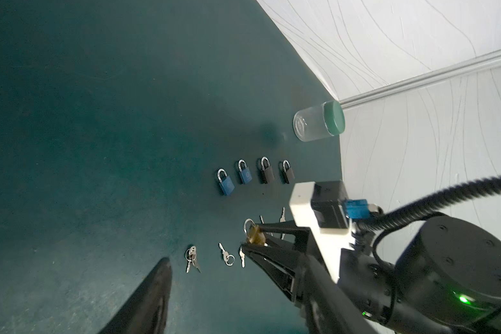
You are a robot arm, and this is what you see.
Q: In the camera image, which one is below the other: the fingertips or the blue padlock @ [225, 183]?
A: the fingertips
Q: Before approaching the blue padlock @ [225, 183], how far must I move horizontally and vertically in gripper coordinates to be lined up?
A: 0.013 m left, 0.130 m down
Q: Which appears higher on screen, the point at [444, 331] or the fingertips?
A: the fingertips
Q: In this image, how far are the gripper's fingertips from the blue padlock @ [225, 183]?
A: 0.276 m
